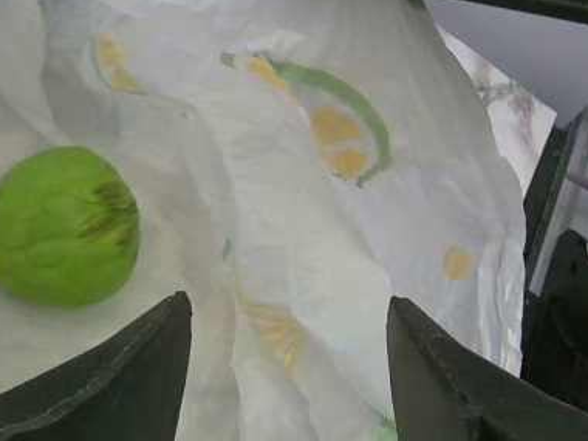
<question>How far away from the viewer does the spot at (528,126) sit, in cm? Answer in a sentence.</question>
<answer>The estimated depth of the spot at (528,126) from the camera is 58.3 centimetres.</answer>
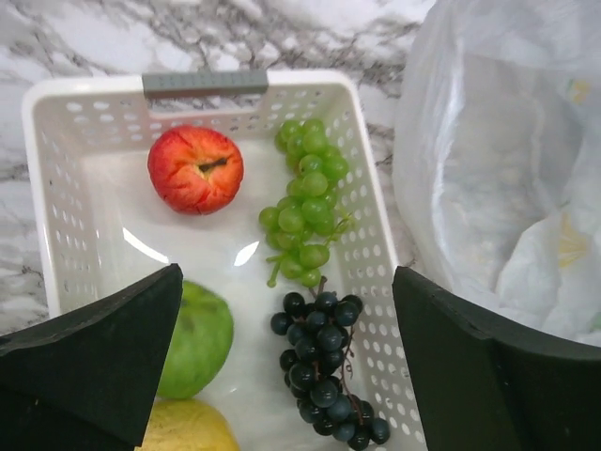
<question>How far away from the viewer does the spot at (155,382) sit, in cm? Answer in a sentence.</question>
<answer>The estimated depth of the spot at (155,382) from the camera is 12.0 centimetres.</answer>
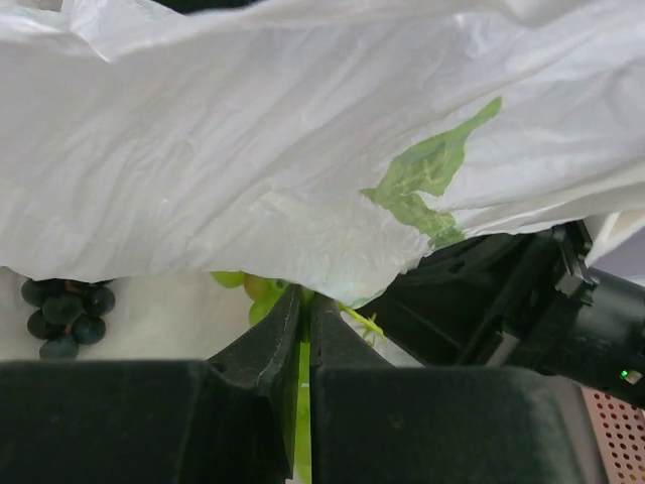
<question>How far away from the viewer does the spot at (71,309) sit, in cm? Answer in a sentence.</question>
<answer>The estimated depth of the spot at (71,309) from the camera is 22.2 centimetres.</answer>
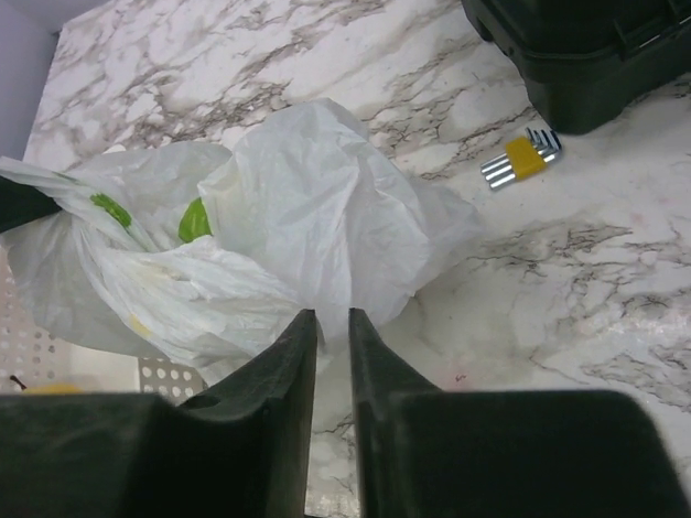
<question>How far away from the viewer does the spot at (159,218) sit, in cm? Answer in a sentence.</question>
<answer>The estimated depth of the spot at (159,218) from the camera is 22.6 centimetres.</answer>
